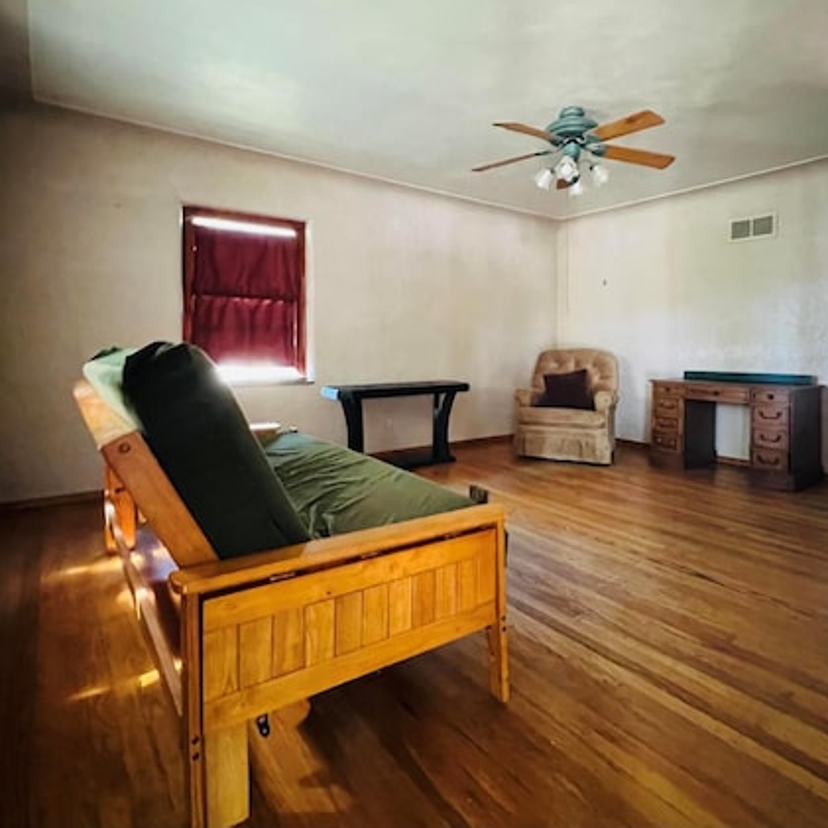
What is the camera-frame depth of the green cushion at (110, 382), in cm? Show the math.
Edge pixels: (132, 347), (132, 428)
True span across the line of sight ≈ 20.0 cm
Span in pixels = 428 − 347 = 81 px
Focal length ≈ 530 px
Depth = focal length × true span ÷ span in pixels = 530 × 20.0 ÷ 81 = 130.9 cm
